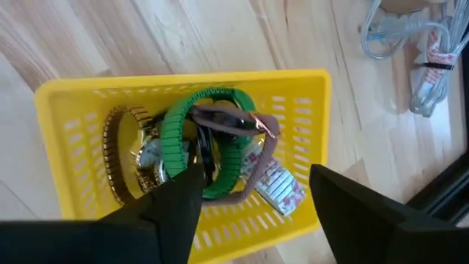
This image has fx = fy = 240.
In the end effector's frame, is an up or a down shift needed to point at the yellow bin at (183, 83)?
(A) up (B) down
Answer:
A
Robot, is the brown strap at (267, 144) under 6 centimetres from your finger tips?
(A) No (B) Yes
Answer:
B
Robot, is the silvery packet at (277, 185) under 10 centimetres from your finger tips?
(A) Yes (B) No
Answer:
A
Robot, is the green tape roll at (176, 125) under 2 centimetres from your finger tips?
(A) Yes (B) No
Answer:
B
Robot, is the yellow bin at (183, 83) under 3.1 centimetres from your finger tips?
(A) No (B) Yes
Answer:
A
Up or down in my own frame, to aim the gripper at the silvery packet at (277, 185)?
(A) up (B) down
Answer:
B
